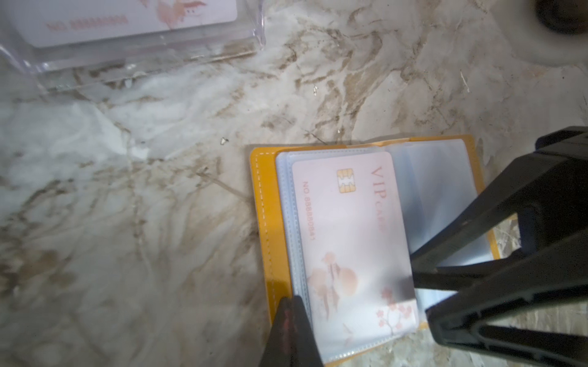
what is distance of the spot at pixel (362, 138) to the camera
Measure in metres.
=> 0.132
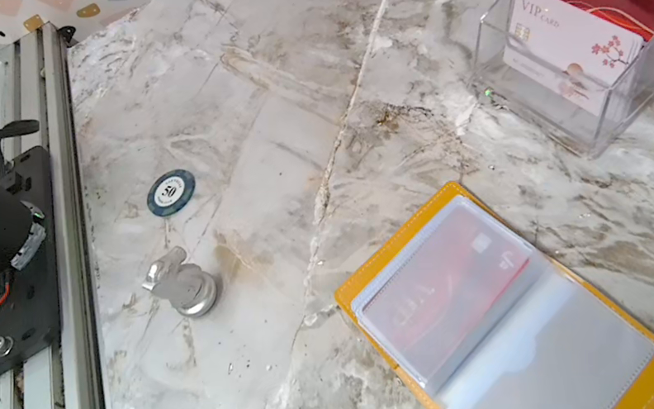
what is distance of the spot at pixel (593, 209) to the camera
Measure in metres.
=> 0.321
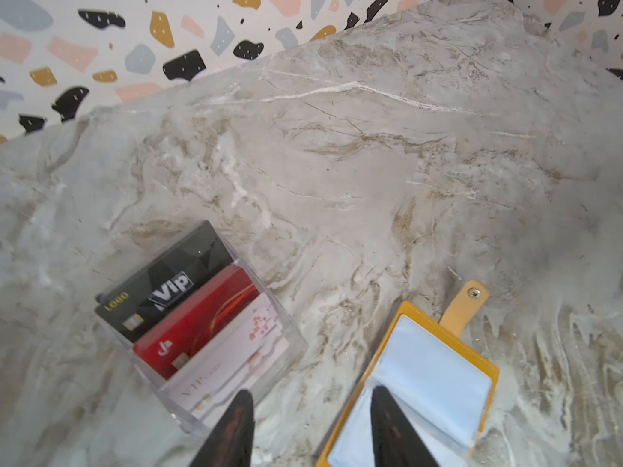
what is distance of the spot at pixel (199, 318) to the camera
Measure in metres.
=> 0.216
